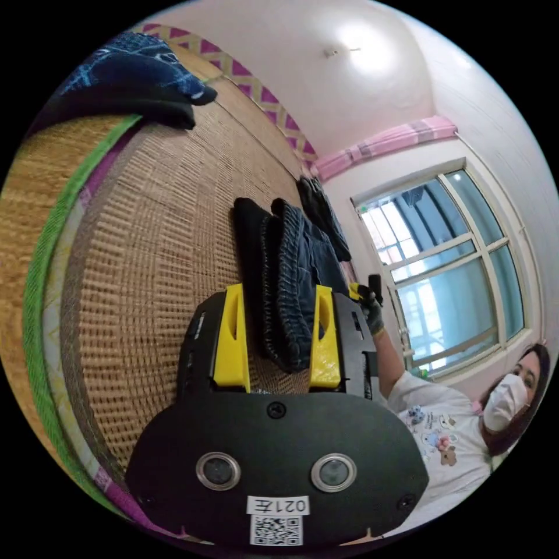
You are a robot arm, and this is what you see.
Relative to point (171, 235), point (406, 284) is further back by 129 centimeters.
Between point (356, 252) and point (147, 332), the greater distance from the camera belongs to point (356, 252).
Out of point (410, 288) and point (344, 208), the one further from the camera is point (344, 208).
